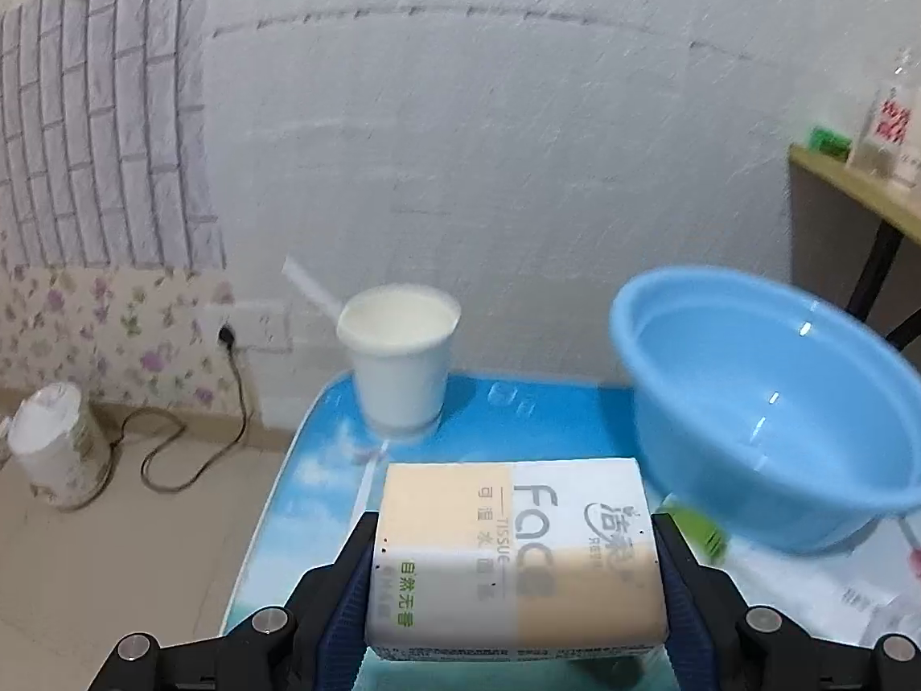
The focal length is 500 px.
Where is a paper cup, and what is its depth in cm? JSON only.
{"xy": [413, 367], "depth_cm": 27.6}
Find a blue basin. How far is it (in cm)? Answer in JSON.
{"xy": [779, 417], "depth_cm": 37.7}
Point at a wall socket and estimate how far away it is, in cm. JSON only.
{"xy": [261, 326], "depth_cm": 79.6}
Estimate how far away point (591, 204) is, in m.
0.68
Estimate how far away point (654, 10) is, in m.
0.49
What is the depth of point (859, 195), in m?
0.46
